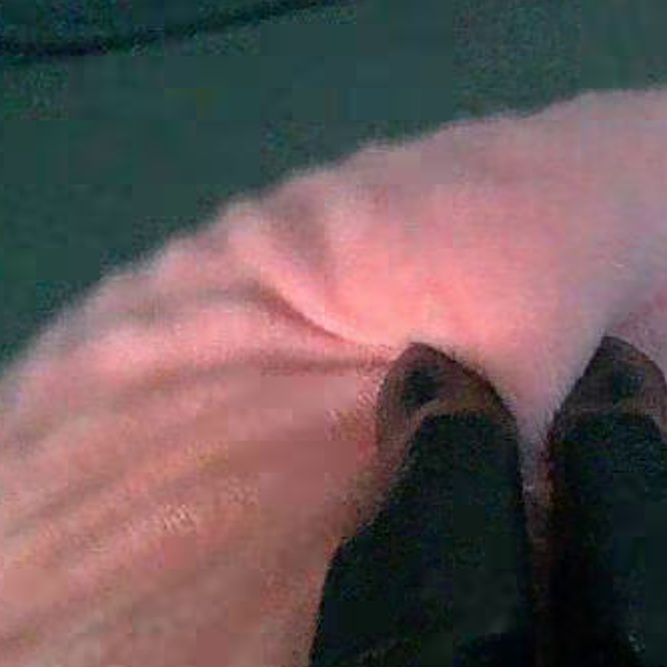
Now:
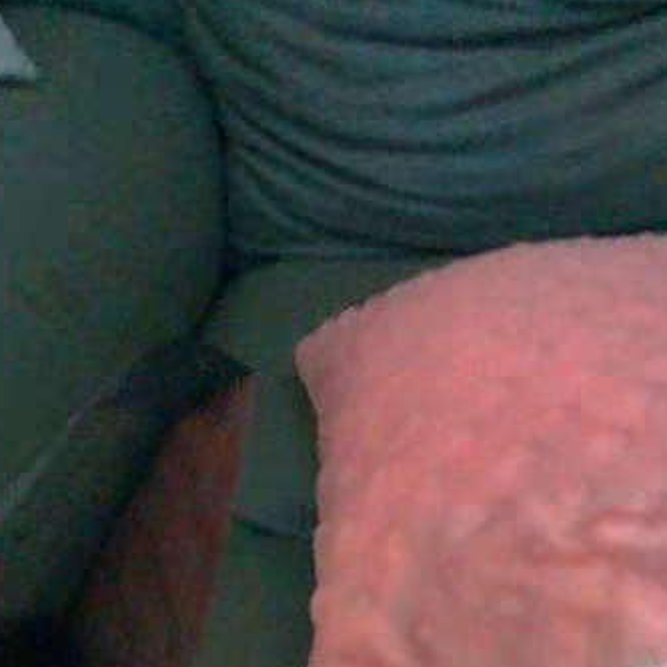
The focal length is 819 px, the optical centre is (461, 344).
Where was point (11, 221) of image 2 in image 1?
out of view
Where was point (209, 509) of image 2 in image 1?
on the gripper
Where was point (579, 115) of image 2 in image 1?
out of view
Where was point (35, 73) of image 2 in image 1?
out of view
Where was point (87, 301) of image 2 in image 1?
out of view
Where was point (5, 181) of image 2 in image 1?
out of view
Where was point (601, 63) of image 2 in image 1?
out of view
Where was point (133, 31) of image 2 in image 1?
out of view
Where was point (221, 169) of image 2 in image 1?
out of view
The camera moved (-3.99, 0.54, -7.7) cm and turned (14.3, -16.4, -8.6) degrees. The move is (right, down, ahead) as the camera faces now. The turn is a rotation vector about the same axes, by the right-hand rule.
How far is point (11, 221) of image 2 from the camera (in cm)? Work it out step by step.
In image 1: out of view, so can't triangulate
Depth ~ 33.8 cm
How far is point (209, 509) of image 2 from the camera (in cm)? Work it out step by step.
In image 1: it moves with the camera, so can't triangulate
Depth ~ 8.7 cm
